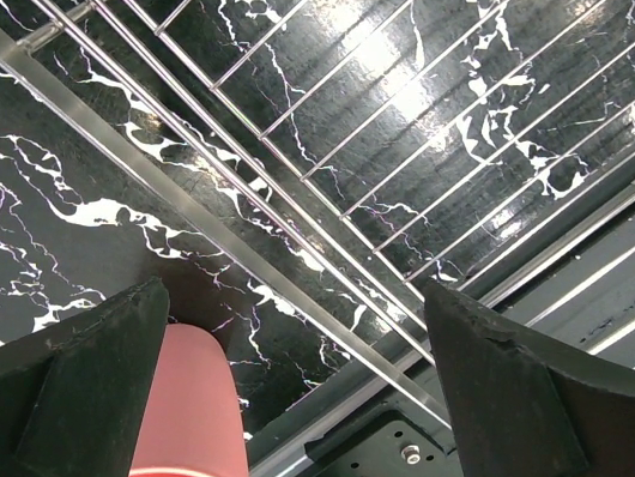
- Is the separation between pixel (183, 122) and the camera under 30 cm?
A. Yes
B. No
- A. Yes
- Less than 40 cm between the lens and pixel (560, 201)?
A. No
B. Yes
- B. Yes
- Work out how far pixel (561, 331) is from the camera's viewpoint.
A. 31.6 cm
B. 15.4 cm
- A. 31.6 cm
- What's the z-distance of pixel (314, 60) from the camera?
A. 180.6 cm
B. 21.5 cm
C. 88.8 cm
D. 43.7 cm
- B. 21.5 cm
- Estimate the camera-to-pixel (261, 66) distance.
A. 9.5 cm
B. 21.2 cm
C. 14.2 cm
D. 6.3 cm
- B. 21.2 cm
